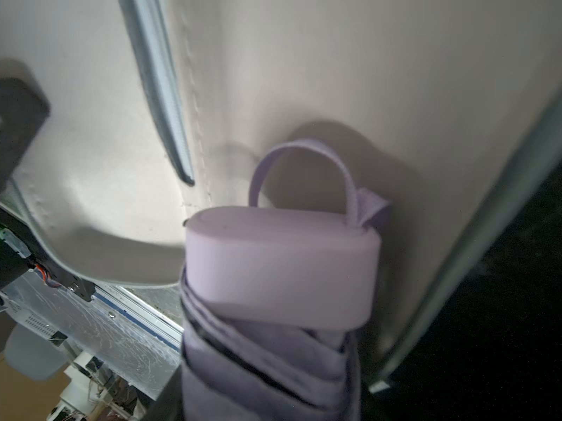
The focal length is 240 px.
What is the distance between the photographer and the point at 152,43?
5.8cm

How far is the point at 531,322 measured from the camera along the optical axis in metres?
0.09

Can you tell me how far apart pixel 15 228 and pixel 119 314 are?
5.33 inches

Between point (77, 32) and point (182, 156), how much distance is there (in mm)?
42

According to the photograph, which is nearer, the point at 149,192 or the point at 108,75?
the point at 108,75

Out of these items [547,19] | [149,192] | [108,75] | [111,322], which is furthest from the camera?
[111,322]

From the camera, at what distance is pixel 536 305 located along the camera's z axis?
0.09 meters

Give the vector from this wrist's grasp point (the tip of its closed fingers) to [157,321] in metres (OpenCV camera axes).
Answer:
(-0.126, 0.058, 0.147)

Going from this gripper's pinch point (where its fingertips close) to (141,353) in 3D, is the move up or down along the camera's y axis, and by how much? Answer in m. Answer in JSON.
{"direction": "down", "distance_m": 0.152}

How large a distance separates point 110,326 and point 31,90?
35.7 cm

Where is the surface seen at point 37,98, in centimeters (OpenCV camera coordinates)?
(-8.8, -3.8, 8.1)

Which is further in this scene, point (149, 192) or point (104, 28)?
point (149, 192)

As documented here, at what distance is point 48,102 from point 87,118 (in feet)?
0.05

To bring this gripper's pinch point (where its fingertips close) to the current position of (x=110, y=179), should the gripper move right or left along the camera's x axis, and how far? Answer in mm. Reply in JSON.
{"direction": "left", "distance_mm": 66}

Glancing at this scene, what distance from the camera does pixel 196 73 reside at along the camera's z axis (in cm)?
6.1

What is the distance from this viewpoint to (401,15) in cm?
4.5

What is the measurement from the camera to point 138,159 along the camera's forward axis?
85 mm

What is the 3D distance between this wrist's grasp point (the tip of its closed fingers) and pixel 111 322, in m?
0.33

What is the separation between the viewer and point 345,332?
0.06 meters

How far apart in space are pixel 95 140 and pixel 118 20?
4.3cm

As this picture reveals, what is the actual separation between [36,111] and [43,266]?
0.831ft

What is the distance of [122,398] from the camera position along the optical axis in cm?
75.6

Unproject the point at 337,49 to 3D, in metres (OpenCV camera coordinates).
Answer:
(0.011, -0.031, 0.049)

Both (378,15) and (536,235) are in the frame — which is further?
(536,235)

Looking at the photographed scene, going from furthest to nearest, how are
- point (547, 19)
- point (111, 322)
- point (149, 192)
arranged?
1. point (111, 322)
2. point (149, 192)
3. point (547, 19)

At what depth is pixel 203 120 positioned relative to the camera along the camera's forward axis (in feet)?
0.23

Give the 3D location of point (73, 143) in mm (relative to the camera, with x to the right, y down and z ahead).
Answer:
(-81, -24, 88)
